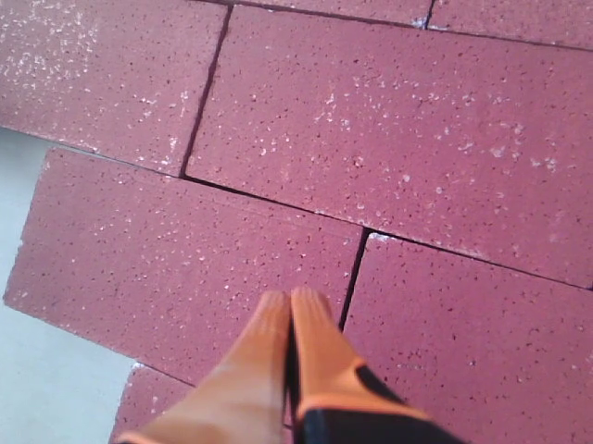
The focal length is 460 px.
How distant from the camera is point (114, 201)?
312 mm

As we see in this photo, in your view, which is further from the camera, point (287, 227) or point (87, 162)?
point (87, 162)

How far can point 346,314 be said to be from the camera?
257mm

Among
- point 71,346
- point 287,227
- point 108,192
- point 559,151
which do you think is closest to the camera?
point 559,151

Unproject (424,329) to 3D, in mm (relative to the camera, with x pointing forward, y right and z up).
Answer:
(243, 69, -68)

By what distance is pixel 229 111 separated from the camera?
294mm

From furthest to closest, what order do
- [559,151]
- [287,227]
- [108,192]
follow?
[108,192]
[287,227]
[559,151]

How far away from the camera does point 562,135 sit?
235mm

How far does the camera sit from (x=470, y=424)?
9.14 inches

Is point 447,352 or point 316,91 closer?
point 447,352

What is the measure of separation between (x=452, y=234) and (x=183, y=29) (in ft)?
0.721

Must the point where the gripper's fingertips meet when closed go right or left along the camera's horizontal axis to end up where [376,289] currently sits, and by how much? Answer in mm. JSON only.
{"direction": "right", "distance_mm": 46}

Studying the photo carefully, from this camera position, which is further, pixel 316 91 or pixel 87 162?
pixel 87 162

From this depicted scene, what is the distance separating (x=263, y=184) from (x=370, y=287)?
0.292 feet

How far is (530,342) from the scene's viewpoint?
0.749 ft

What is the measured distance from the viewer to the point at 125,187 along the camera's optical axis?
0.310 meters

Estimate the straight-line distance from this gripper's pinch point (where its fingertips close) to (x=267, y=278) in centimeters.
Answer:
15.5

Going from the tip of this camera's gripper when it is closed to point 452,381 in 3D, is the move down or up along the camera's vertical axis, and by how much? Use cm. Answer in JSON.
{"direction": "down", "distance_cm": 6.0}

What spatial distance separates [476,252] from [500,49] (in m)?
0.111

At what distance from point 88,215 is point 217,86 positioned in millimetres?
126

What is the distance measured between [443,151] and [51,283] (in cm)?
27.3

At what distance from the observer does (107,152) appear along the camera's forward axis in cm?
31.8

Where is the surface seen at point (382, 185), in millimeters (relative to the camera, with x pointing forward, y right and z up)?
(260, 50, 10)

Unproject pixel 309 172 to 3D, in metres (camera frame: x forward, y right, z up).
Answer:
(0.274, 0.008, 0.018)

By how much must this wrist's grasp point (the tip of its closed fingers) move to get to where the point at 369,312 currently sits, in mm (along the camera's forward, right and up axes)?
(133, 41, -29)

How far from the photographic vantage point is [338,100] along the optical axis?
0.897ft

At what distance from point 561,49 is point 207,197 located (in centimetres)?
21.6
